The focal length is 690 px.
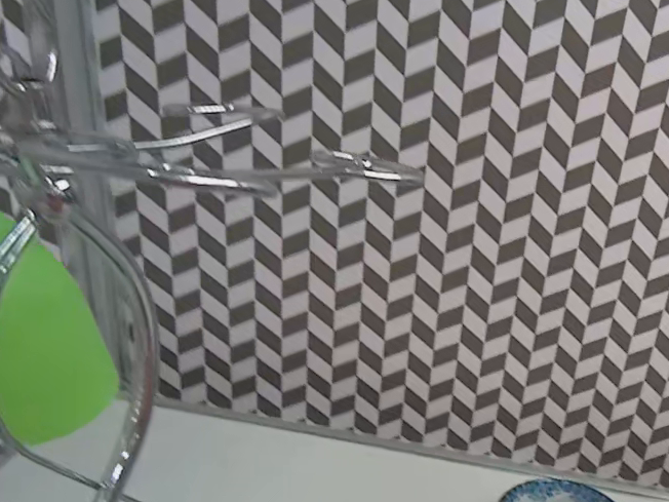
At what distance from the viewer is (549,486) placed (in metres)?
0.556

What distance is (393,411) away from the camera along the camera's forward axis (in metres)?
0.769

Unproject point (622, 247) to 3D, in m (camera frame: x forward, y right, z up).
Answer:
(0.639, 0.272, 0.010)

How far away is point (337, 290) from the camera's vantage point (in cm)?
74.0

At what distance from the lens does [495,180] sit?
2.163 feet

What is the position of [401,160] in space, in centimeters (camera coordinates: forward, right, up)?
(67.9, 6.6, 7.6)

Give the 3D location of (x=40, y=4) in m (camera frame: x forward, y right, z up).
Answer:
(0.690, -0.197, 0.163)

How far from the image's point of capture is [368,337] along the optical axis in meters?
0.748

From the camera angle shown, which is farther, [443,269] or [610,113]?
[443,269]

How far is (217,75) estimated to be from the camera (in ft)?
2.310

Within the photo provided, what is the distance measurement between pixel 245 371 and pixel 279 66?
291 mm

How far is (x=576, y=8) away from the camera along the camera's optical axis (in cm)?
59.4

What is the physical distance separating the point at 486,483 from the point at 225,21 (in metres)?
0.430

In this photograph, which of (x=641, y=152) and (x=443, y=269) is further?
(x=443, y=269)

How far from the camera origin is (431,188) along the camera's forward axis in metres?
0.679

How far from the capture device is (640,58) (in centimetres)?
58.7

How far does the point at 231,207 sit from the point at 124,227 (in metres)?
0.102

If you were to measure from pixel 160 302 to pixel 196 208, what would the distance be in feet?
0.340

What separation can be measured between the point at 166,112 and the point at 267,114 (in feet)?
0.299

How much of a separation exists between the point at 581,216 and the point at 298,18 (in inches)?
11.12
